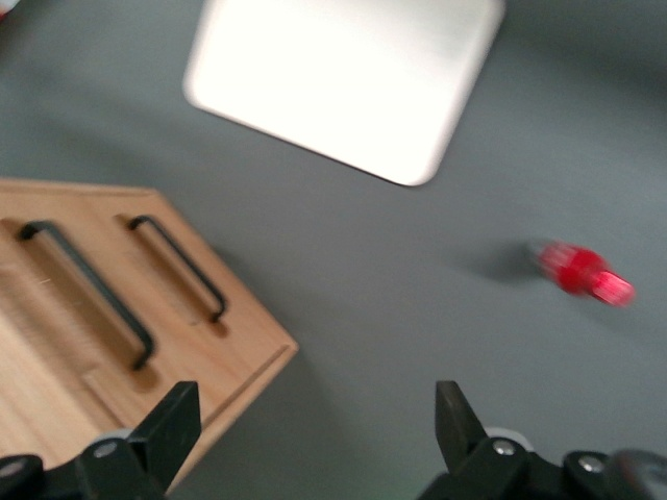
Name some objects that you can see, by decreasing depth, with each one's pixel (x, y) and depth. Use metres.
1. white rectangular tray: [378, 88]; 0.538 m
2. red bottle: [576, 270]; 0.423 m
3. wooden drawer box: [109, 300]; 0.372 m

